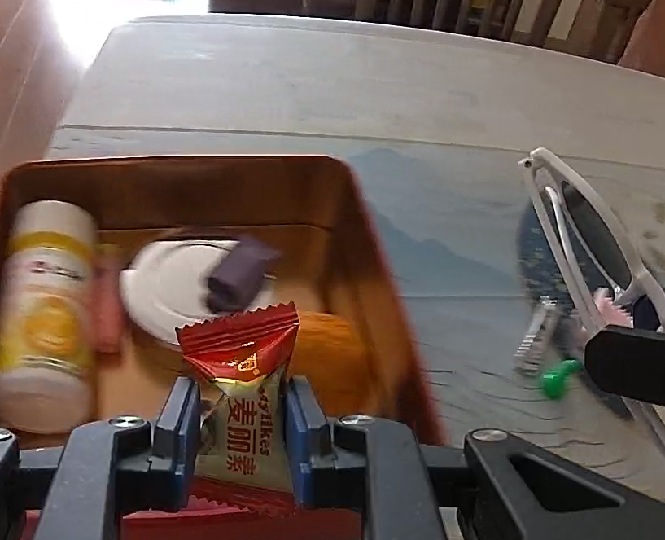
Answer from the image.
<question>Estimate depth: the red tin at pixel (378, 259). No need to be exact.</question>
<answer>Roughly 29 cm</answer>
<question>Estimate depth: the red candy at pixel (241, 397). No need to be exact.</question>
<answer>Roughly 15 cm</answer>
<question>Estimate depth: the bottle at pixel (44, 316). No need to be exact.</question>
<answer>Roughly 24 cm</answer>
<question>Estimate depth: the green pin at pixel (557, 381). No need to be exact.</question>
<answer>Roughly 32 cm</answer>
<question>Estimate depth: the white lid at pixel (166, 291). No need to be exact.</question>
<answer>Roughly 28 cm</answer>
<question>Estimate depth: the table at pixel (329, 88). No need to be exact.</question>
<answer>Roughly 48 cm</answer>
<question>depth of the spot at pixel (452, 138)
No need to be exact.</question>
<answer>Roughly 47 cm</answer>
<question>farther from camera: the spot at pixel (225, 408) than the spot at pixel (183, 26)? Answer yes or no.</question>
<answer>No</answer>
